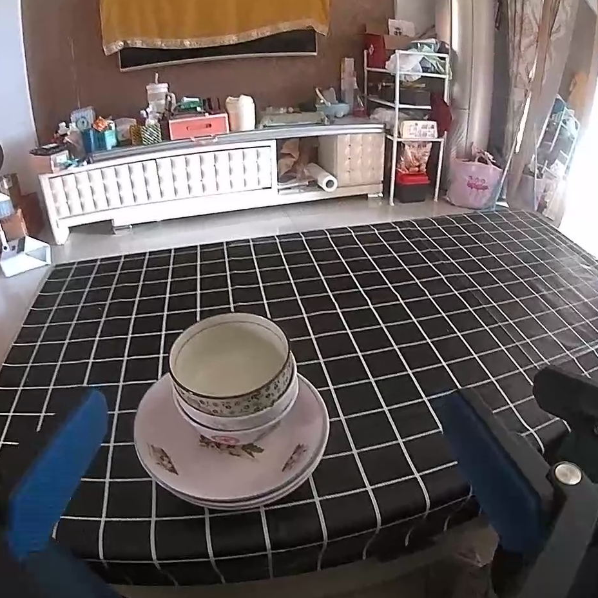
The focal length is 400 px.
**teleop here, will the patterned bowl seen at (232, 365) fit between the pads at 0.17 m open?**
Yes

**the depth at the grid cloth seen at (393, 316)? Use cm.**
Somewhere near 56.0 cm.

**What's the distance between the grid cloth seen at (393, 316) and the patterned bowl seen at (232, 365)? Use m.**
That's roughly 0.306 m.

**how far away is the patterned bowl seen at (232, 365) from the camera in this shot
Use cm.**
The patterned bowl seen at (232, 365) sits about 34.0 cm away.

